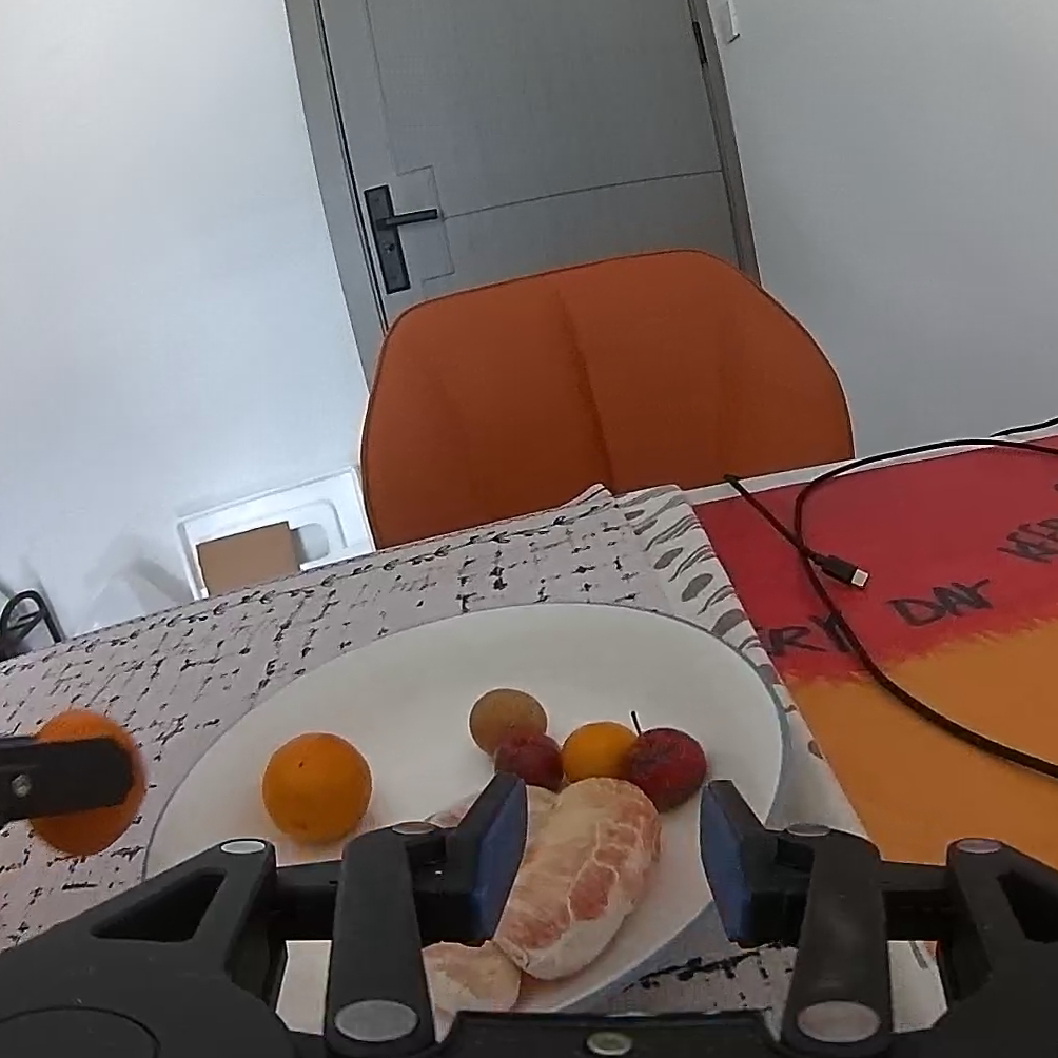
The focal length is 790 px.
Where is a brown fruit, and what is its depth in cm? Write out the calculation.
Pixel: (502, 711)
Endpoints: (470, 731), (539, 703)
Size in pixels = sqrt((539 - 470)**2 + (731 - 703)**2) = 74 px
True size ~ 2.7 cm
Distance from the camera = focal length * true size / size in pixels = 790 * 2.7 / 74 = 28.8 cm
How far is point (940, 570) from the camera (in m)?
0.371
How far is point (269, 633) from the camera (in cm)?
42.7
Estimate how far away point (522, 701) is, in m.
0.278
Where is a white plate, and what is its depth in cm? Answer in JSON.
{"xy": [396, 698], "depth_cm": 30.3}
